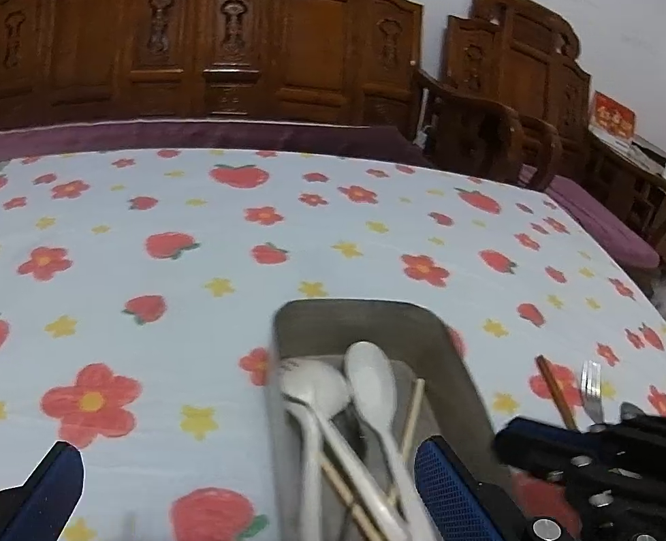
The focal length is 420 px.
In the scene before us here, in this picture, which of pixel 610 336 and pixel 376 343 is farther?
pixel 610 336

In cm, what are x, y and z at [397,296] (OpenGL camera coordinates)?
(6.1, -2.4, -39.4)

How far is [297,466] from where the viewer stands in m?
0.229

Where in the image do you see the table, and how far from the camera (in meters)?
[115,285], 0.327 meters

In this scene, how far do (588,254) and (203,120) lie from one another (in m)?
1.011

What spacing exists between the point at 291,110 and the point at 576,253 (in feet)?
3.013

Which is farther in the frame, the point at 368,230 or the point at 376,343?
the point at 368,230

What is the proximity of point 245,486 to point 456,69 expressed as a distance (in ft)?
4.773

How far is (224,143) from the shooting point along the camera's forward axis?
97.1cm

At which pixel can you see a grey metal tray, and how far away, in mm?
[449,356], 274 mm

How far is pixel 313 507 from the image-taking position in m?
0.205

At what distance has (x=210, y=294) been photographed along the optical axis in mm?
342

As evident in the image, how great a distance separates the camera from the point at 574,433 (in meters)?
0.166

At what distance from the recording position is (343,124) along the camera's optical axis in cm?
127.5

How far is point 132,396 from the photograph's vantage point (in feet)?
0.798

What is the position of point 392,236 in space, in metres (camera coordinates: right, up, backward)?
(0.071, 0.041, -0.490)

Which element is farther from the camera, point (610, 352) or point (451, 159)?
point (451, 159)

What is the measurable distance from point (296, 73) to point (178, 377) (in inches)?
45.02

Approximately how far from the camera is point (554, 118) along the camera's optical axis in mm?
1425
